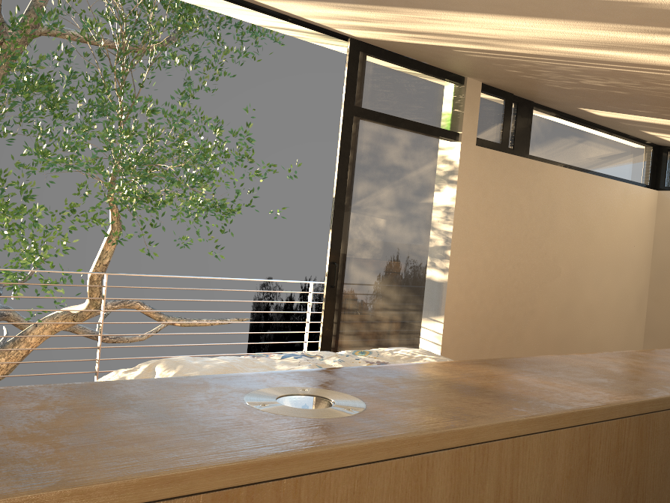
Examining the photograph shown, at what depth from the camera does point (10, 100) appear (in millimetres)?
7440

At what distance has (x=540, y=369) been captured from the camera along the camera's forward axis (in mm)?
1117

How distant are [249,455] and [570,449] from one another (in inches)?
18.1

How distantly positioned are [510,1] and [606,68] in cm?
117

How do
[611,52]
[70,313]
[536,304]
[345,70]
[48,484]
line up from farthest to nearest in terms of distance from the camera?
[70,313] > [536,304] > [345,70] > [611,52] > [48,484]

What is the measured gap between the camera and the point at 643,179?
665 centimetres

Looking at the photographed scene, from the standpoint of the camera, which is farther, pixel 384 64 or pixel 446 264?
pixel 446 264

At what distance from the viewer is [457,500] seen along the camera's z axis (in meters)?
0.71

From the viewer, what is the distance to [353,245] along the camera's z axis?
449 centimetres

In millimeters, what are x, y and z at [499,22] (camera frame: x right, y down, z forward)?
(780, -1084, 3072)

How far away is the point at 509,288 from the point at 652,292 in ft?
7.34

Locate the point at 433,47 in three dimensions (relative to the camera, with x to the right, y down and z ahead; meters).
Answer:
(0.61, -1.27, 4.06)

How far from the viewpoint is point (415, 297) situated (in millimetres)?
4850

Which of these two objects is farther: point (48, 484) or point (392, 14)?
point (392, 14)

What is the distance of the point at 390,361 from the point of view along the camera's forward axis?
10.7ft

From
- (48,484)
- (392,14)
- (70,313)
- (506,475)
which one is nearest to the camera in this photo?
(48,484)

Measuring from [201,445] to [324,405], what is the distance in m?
16.4

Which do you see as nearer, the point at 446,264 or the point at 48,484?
the point at 48,484

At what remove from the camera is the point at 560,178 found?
5.69 m

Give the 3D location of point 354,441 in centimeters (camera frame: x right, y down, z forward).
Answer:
(2, 18, 64)

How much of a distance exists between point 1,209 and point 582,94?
5645 mm

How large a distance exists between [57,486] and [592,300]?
6.22 metres

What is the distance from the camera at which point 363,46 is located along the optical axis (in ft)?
14.5
